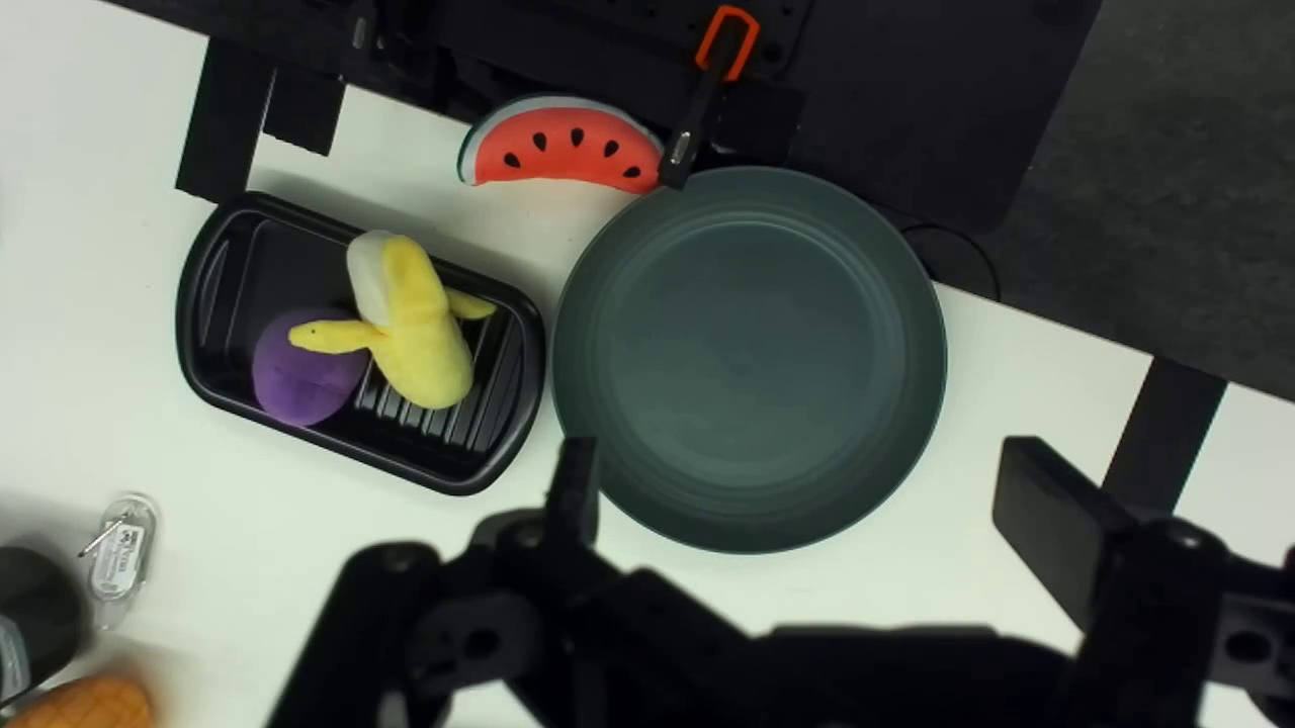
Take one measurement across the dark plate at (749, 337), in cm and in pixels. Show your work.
Actual span ~ 25.2 cm
Edges: (645, 197), (855, 520)
Apparent span = sqrt((855 - 645)**2 + (520 - 197)**2) = 385 px
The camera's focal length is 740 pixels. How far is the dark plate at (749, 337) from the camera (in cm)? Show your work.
Distance = focal length * actual span / apparent span = 740 * 25.2 / 385 = 48.4 cm
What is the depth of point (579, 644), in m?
0.10
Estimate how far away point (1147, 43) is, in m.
1.14
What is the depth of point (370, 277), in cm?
44.6
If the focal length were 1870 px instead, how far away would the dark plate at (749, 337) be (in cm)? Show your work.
Distance = focal length * actual span / apparent span = 1870 * 25.2 / 385 = 122.4 cm
